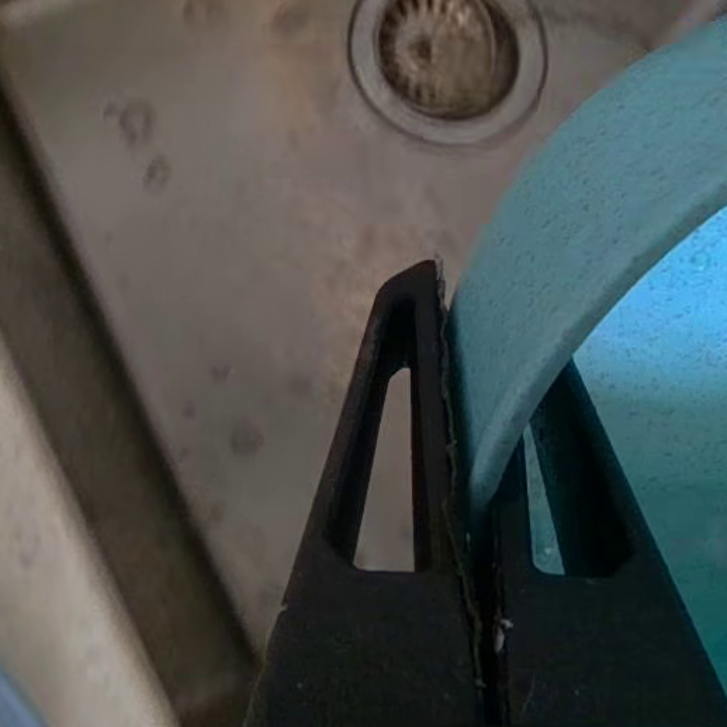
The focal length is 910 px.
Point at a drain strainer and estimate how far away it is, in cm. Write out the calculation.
Location: (446, 34)
Edges: (350, 48), (543, 48)
Size in pixels = 543 - 350 = 193 px
Actual size ≈ 11.3 cm
Distance = focal length * actual size / size in pixels = 910 * 11.3 / 193 = 53.3 cm
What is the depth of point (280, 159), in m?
0.489
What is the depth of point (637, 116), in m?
0.098
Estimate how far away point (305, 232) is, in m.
0.490
